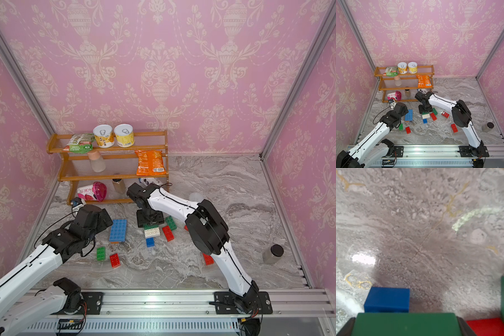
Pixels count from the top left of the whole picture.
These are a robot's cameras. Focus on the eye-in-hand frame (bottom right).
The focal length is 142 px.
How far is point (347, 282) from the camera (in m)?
0.116
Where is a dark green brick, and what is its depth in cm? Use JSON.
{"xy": [405, 332], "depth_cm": 8.0}
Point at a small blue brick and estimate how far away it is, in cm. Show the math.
Pixel: (386, 299)
Opposite edges: (366, 299), (409, 299)
Span in pixels = 409 - 366 = 43 px
True span ≈ 3.2 cm
Distance from the camera = focal length * true span / span in pixels = 142 * 3.2 / 43 = 10.6 cm
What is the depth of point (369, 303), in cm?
10.1
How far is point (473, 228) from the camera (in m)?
0.093
